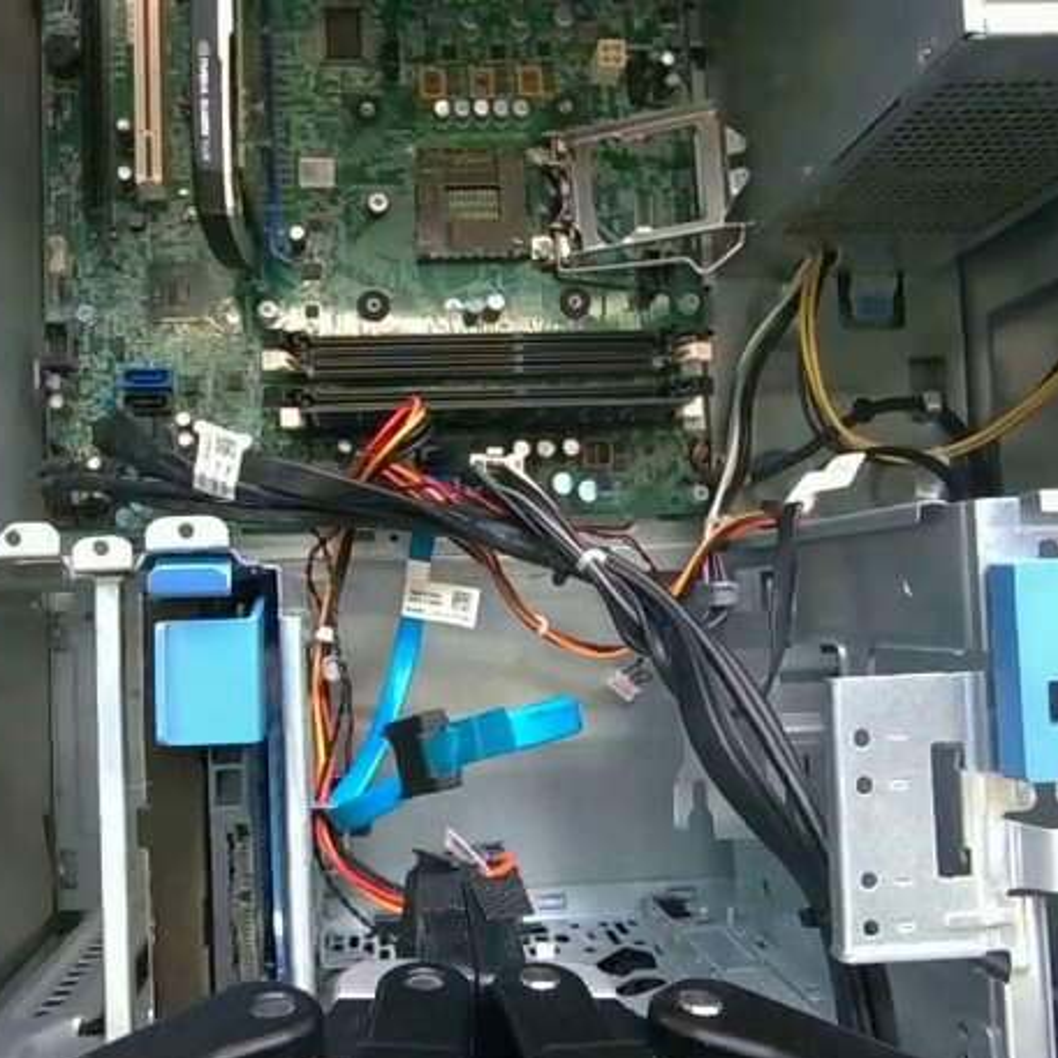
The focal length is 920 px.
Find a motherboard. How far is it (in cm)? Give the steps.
Position in the image: (327, 209)
Opposite edges: (48, 255), (715, 259)
Size in the image = sqrt((715 - 48)^2 + (259 - 255)^2) = 667 px
Actual size ≈ 24.0 cm
Depth = focal length * actual size / size in the image = 920 * 24.0 / 667 = 33.1 cm
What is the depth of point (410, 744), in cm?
23.9
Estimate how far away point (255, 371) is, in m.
0.336
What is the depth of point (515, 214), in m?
0.341
